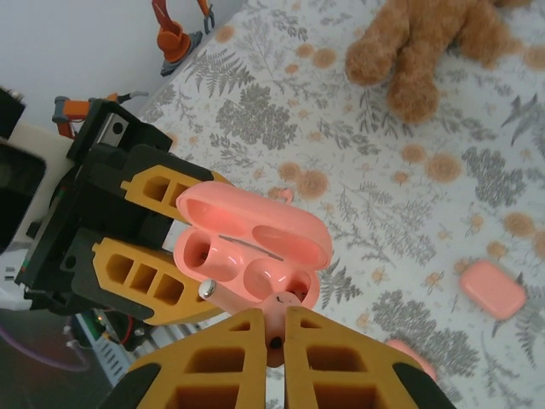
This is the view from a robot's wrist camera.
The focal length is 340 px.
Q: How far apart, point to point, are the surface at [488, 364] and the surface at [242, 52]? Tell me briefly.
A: Around 590 millimetres.
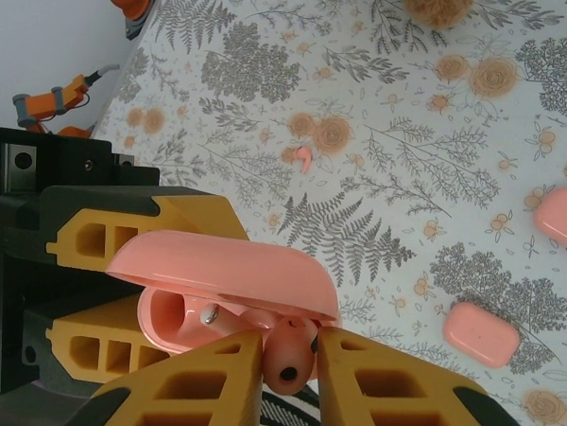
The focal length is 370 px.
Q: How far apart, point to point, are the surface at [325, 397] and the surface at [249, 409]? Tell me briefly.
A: Around 17 millimetres.
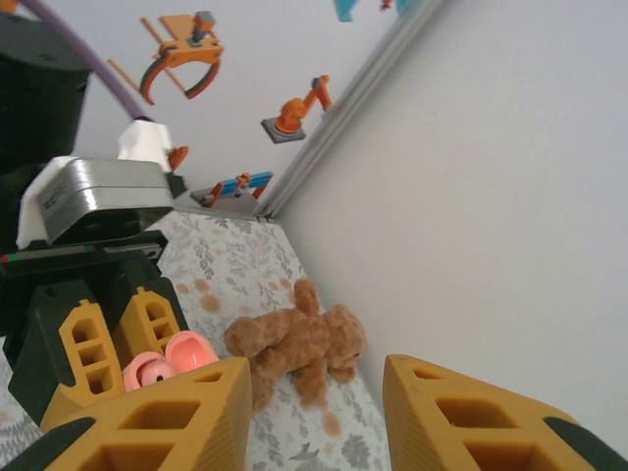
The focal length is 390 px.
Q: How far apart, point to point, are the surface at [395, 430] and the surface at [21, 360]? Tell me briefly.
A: Around 180 millimetres.
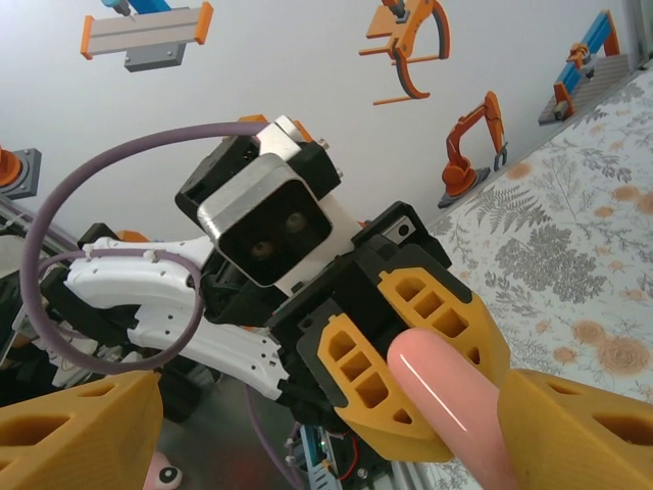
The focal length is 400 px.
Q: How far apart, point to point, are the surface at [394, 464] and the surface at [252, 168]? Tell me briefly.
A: Around 468 millimetres.
